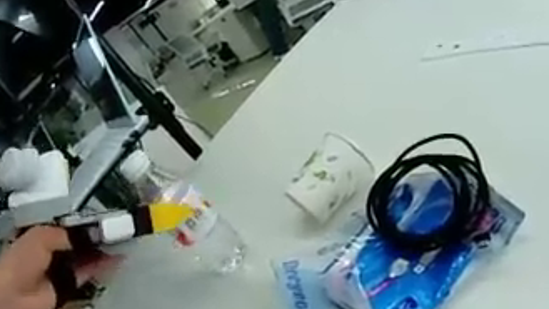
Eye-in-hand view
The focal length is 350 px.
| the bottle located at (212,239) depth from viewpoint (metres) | 0.38 |
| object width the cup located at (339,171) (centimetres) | 8 |
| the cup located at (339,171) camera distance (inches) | 14 |
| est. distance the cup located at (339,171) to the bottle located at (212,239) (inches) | 6 |
